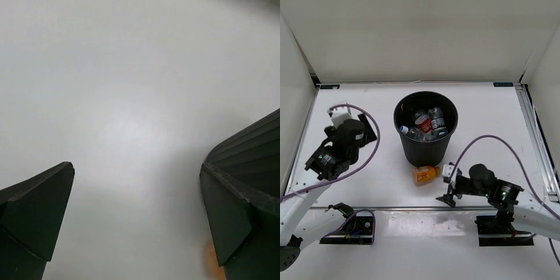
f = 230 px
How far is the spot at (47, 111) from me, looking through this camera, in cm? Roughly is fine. 41
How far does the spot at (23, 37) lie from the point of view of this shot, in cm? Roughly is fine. 43
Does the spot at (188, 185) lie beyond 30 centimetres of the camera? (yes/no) Yes.
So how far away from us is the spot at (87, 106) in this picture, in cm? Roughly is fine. 42
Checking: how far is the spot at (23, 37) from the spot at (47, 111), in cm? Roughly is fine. 15
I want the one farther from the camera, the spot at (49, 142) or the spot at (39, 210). spot at (49, 142)
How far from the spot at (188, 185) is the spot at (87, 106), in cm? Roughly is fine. 23
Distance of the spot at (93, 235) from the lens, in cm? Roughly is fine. 37
